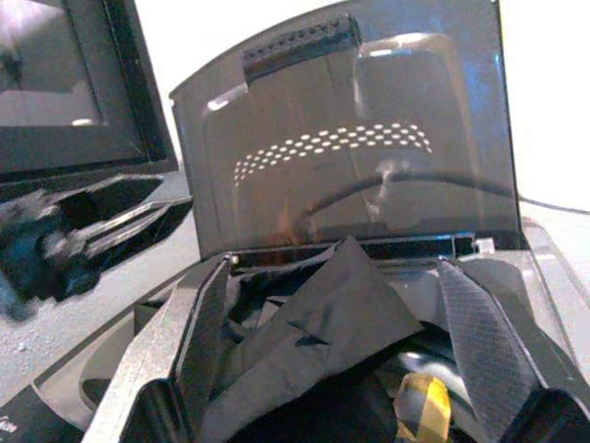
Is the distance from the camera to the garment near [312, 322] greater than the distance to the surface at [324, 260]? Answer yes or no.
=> No.
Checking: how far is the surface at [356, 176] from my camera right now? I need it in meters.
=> 0.468
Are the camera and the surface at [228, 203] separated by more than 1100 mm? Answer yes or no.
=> No.
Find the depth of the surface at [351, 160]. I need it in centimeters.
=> 46.7
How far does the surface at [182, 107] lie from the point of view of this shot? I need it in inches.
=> 22.3
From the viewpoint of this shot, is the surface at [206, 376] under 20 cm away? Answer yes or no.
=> Yes.
